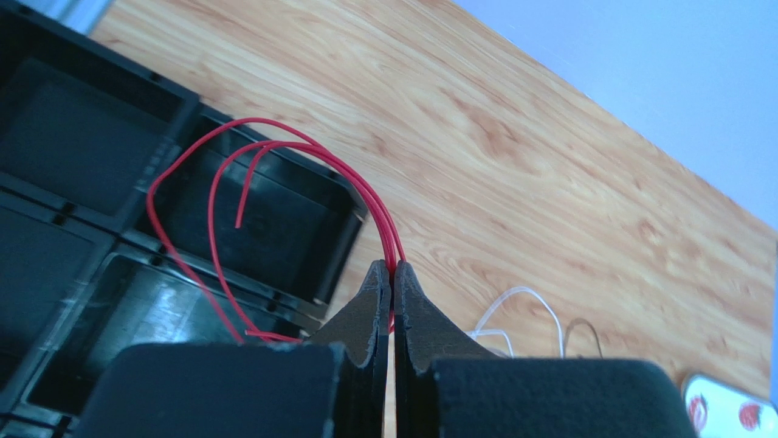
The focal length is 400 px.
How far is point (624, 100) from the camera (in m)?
0.59
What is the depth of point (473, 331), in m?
0.47
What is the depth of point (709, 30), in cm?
45.3
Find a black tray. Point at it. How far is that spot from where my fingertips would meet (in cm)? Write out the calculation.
Where the fingertips would meet: pixel (392, 273), depth ≈ 14.9 cm
Black tray: pixel (95, 116), depth ≈ 34.5 cm
Ahead = object depth - fingertip depth = 34.5 - 14.9 = 19.6 cm
Right of the fingertips ≈ -26.3 cm
Down from the fingertips ≈ -11.3 cm
Distance = √(ahead² + right² + down²) = √(19.6² + (-26.3)² + (-11.3)²) = 34.7 cm
